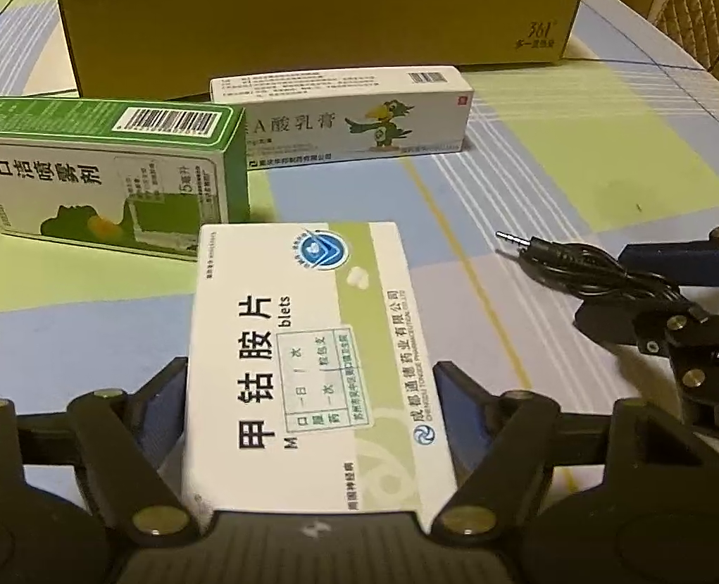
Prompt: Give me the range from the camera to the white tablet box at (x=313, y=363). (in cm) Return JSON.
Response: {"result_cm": 14.2}

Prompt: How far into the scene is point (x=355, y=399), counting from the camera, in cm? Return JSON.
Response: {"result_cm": 13.6}

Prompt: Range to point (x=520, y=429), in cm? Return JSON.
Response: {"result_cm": 8.9}

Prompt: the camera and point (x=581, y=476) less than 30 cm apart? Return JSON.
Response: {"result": true}

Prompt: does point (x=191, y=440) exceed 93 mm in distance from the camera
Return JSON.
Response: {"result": true}

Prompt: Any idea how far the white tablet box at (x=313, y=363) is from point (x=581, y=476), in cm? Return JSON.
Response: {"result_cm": 10.0}

